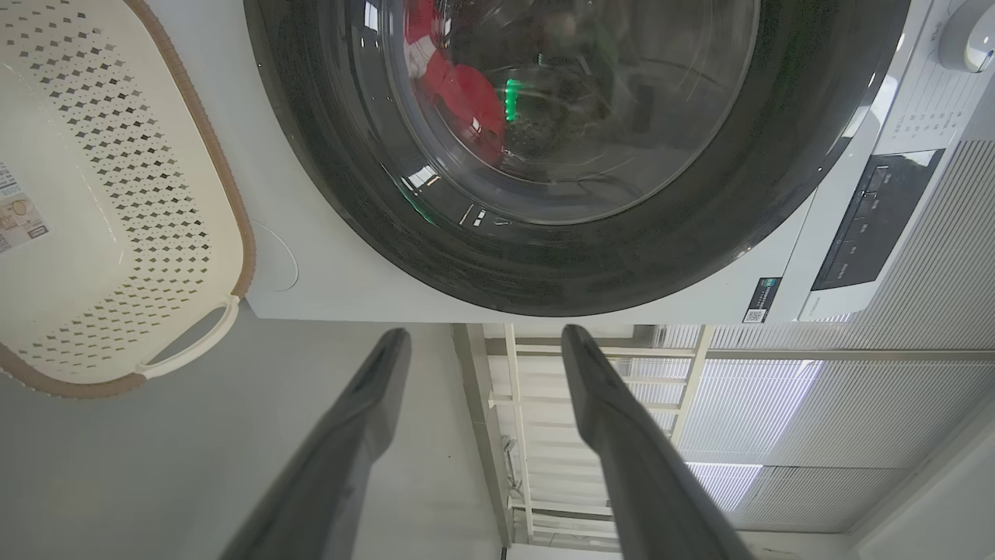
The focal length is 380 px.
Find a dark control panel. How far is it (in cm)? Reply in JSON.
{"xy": [878, 222], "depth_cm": 34.8}
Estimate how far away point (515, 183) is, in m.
0.414
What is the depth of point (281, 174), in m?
0.418
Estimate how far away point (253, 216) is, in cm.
45.3
